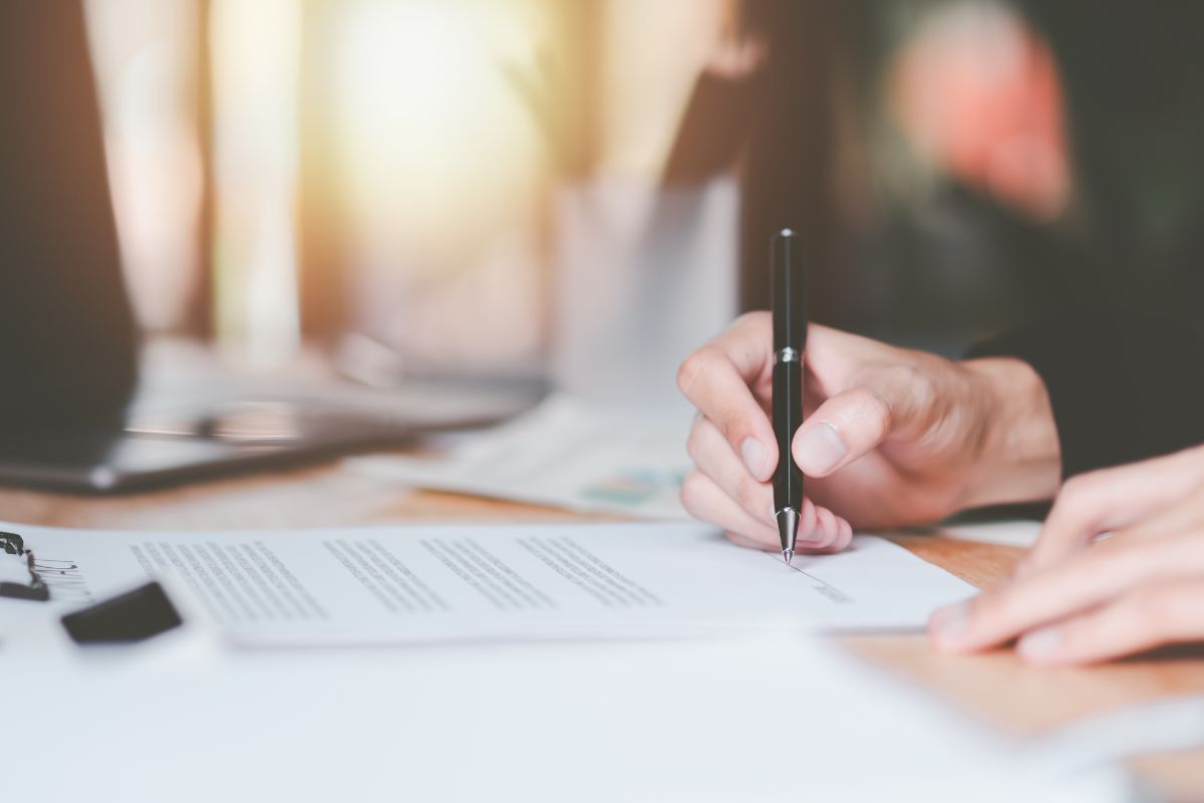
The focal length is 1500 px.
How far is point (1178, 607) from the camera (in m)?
0.453
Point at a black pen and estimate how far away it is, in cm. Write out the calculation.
Location: (787, 380)
Edge pixels: (787, 229), (789, 561)
Size in pixels = sqrt((789 - 787)^2 + (561 - 229)^2) = 332 px
Actual size: about 13.3 cm
Distance = focal length * actual size / size in pixels = 1500 * 13.3 / 332 = 60.1 cm
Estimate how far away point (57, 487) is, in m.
0.691
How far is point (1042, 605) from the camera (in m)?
0.465
